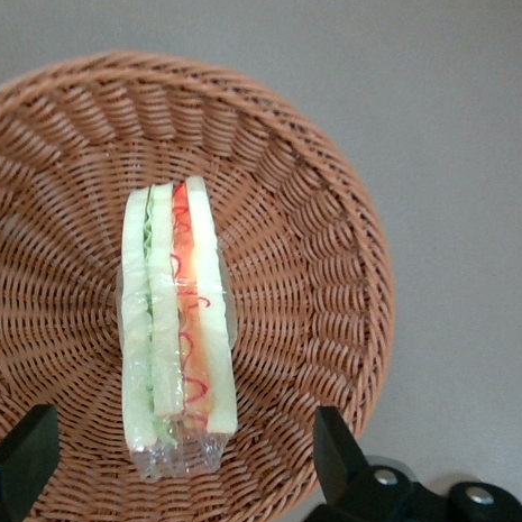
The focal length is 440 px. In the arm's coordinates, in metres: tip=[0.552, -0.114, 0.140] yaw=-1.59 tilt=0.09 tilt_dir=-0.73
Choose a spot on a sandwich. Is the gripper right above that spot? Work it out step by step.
Sandwich: pixel (174, 323)
Going straight down, the gripper lands at: (190, 395)
Gap right in the image ≈ -0.007 m
Gap up in the image ≈ 0.027 m
Image right, in the arm's axes = (cos(yaw), sin(yaw)) = (cos(-1.59), sin(-1.59)) = (-0.019, -1.000)
Image up, in the arm's axes = (-sin(yaw), cos(yaw)) = (1.000, -0.019)
Move = gap right * image right + gap up * image up = -0.007 * (-0.019, -1.000) + 0.027 * (1.000, -0.019) = (0.027, 0.006) m
Goal = tip + move = (0.552, -0.114) + (0.027, 0.006) = (0.579, -0.108) m
Distance to move = sqrt(0.027^2 + 0.006^2) = 0.028 m
Lined up (within 0.02 m)? 0.028 >= 0.02, so no
